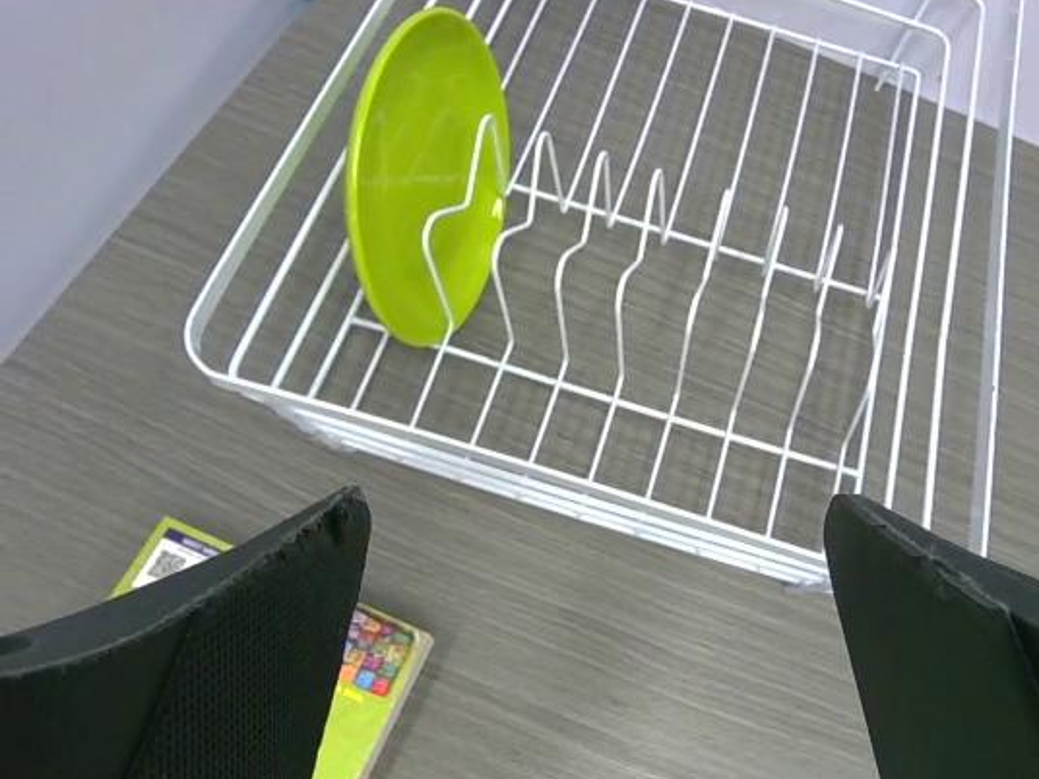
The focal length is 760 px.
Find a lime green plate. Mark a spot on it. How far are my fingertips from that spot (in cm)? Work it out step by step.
Where the fingertips would meet: at (604, 514), depth ≈ 14.9 cm
Lime green plate: at (433, 86), depth ≈ 33.3 cm
Forward = object depth - fingertip depth = 33.3 - 14.9 = 18.4 cm
Right of the fingertips ≈ -8.0 cm
Down from the fingertips ≈ -16.5 cm
Straight-line distance = √(forward² + right² + down²) = √(18.4² + (-8.0)² + (-16.5)²) = 26.0 cm
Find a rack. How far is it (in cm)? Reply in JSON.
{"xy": [691, 357], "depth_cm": 42.3}
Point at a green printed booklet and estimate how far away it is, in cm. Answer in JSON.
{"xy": [384, 650], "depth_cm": 31.7}
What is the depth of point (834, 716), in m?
0.362
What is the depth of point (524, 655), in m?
0.352
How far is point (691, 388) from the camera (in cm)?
41.6
